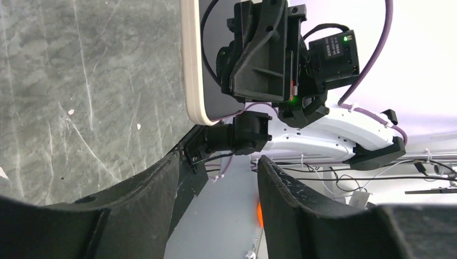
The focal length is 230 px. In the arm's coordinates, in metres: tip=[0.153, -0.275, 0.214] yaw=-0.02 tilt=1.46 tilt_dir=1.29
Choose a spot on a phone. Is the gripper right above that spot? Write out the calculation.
Phone: at (212, 105)
Spot straight below the gripper: (28, 179)
Gap right in the picture ≈ -0.013 m, ignoring height (the point only appears right of the landing spot because of the viewpoint)
Gap up in the picture ≈ 0.032 m
Picture right, in the arm's axes = (cos(yaw), sin(yaw)) = (cos(-0.02), sin(-0.02)) = (1.000, -0.020)
Picture up, in the arm's axes = (-sin(yaw), cos(yaw)) = (0.020, 1.000)
Move = gap right * picture right + gap up * picture up = -0.013 * (1.000, -0.020) + 0.032 * (0.020, 1.000) = (-0.012, 0.032) m
Target = tip + move = (0.153, -0.275) + (-0.012, 0.032) = (0.141, -0.243) m
Length of the move = sqrt((-0.012)^2 + 0.032^2) = 0.034 m
Lined up (within 0.02 m)? 0.034 >= 0.02, so no
